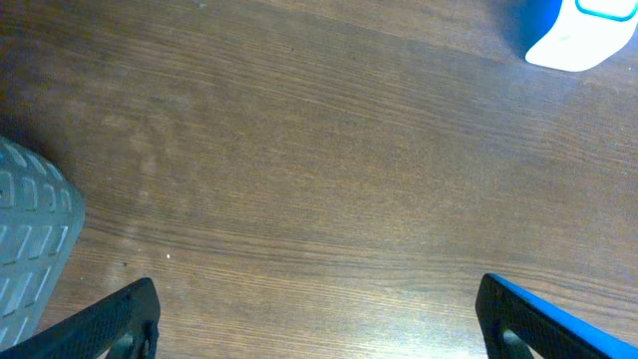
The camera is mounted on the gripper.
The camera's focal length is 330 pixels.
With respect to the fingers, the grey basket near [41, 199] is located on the left.
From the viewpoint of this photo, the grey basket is 210 mm away.
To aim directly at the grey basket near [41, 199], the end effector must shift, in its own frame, down.
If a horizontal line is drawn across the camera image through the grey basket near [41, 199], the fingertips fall below it.
